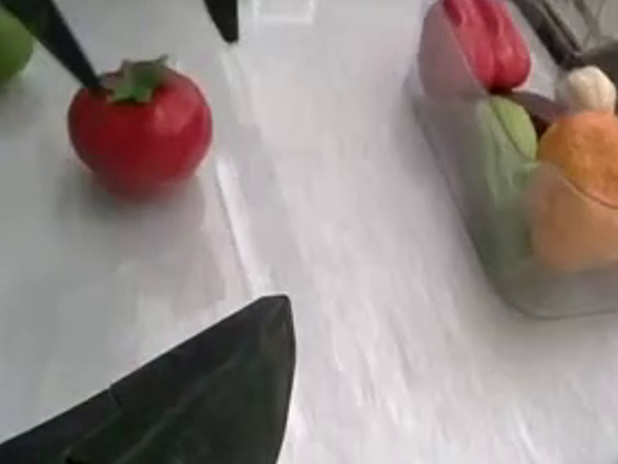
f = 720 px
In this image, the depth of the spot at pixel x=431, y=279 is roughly 41.5 centimeters.
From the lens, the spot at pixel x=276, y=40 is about 54.4 centimeters away.
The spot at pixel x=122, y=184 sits 39.3 centimeters from the camera.
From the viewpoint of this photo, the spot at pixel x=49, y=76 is 47.7 centimeters away.
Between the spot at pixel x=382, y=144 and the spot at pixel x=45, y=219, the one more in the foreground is the spot at pixel x=45, y=219.
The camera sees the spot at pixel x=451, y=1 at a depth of 48.0 centimeters.
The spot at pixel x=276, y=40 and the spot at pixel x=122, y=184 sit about 20.5 centimeters from each other.
